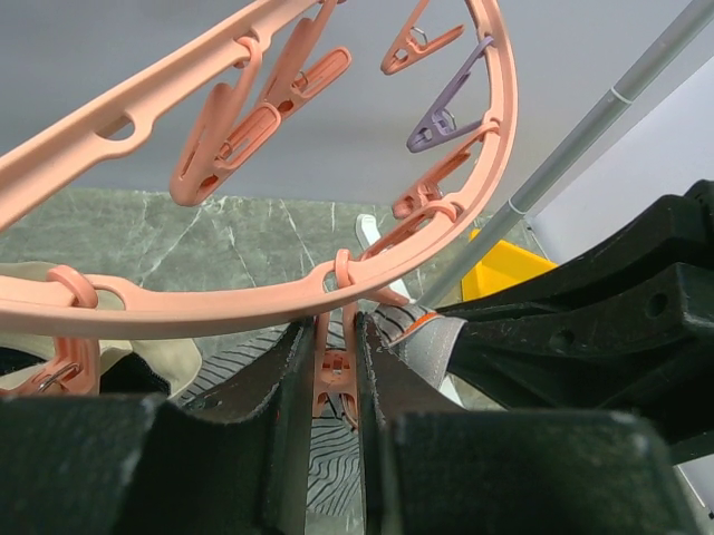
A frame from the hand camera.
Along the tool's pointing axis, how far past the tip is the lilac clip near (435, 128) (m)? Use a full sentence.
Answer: The approach depth from the fingertips to the lilac clip near (435, 128) is about 0.14 m.
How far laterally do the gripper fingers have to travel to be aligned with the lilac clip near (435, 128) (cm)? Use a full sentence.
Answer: To line the gripper up with the lilac clip near (435, 128), it needs to move 5 cm to the right.
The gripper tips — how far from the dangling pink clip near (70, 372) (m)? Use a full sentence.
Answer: The straight-line distance between the gripper tips and the dangling pink clip near (70, 372) is 0.08 m.
